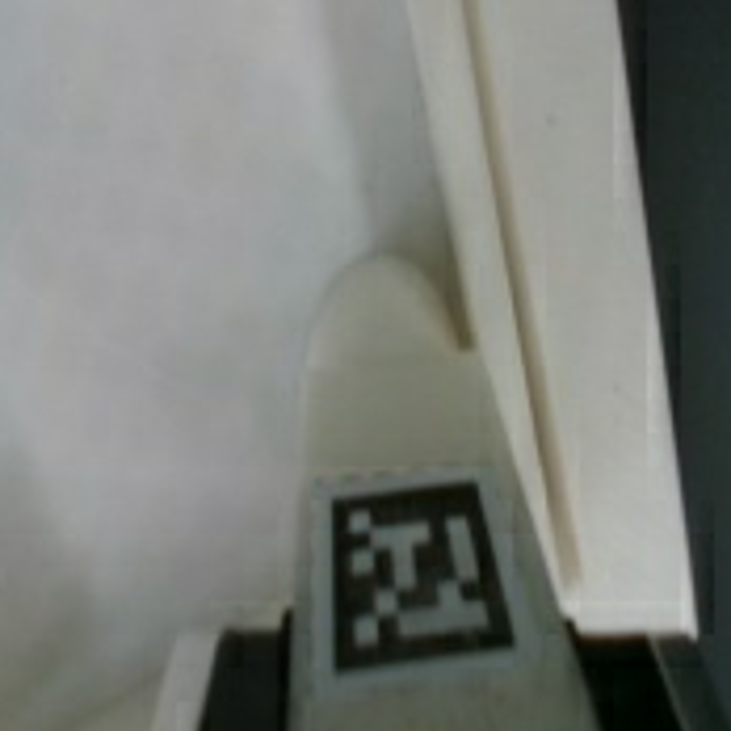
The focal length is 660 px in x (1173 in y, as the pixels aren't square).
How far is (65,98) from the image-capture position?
12.4 centimetres

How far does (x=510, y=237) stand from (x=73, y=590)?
0.103m

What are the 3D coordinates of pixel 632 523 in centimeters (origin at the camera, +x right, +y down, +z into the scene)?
(5.0, 1.7, 12.3)

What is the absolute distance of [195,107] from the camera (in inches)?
4.95

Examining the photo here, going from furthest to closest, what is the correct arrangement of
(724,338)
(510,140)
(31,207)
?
(724,338), (31,207), (510,140)

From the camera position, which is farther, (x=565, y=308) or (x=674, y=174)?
(x=674, y=174)

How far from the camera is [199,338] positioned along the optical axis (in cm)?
13.6

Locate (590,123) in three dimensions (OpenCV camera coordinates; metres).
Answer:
(0.036, -0.022, 0.105)

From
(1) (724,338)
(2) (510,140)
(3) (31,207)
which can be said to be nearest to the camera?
(2) (510,140)

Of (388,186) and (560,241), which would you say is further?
(388,186)

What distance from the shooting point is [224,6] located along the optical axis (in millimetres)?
122

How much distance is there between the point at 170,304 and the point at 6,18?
4.0cm

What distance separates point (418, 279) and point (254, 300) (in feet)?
0.110

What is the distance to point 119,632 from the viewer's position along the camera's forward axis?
150mm

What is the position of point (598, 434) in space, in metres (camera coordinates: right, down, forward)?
(0.042, 0.007, 0.118)

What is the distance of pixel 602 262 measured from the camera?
0.362 ft

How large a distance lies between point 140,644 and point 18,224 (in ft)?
0.188

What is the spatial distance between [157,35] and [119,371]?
3.9cm

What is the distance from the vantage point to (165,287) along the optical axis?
0.133 meters

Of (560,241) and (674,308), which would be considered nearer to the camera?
(560,241)

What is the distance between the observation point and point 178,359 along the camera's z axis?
137mm

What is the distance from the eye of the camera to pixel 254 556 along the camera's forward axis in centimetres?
14.9

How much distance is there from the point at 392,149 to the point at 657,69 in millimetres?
55
